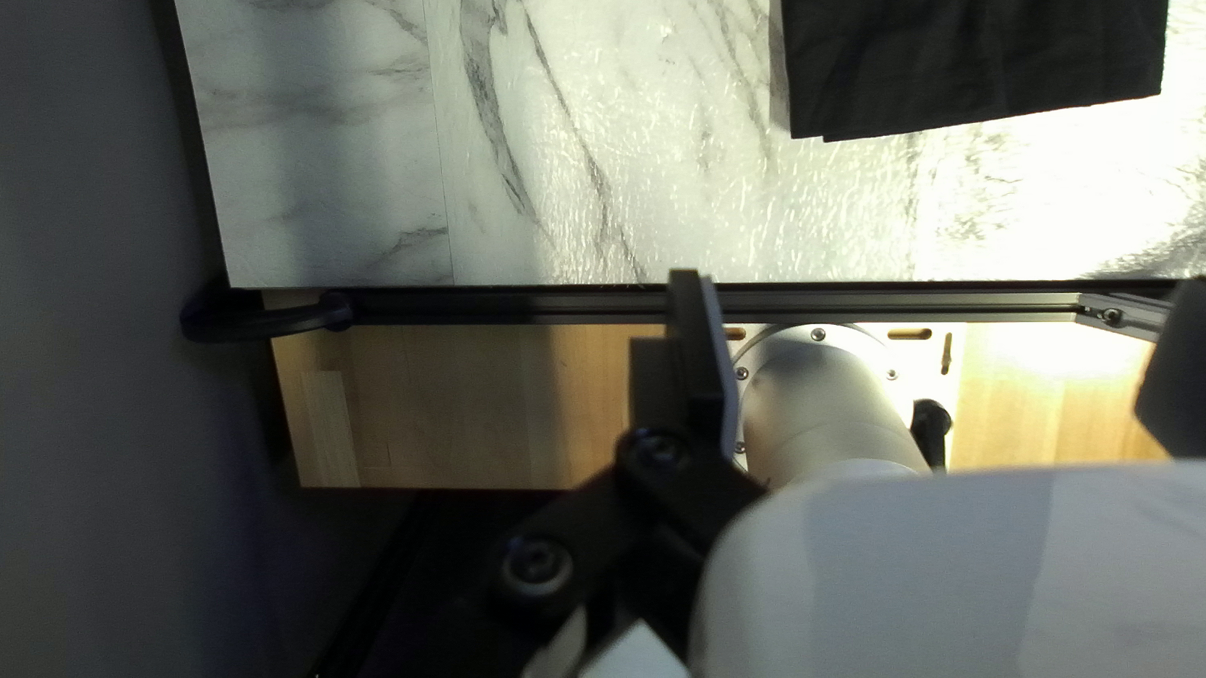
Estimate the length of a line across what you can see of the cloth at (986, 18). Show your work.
Physical size ~ 20.2 cm
Endpoints: (783, 18), (1165, 18)
Apparent size = 1165 - 783 = 382 px
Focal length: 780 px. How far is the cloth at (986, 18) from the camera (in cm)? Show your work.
Distance = focal length * physical size / apparent size = 780 * 20.2 / 382 = 41.2 cm
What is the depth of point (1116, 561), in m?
0.07
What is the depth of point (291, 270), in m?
0.53
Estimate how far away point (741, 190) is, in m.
0.48
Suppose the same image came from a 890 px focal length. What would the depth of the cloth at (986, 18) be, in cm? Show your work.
Distance = focal length * physical size / apparent size = 890 * 20.2 / 382 = 47.1 cm
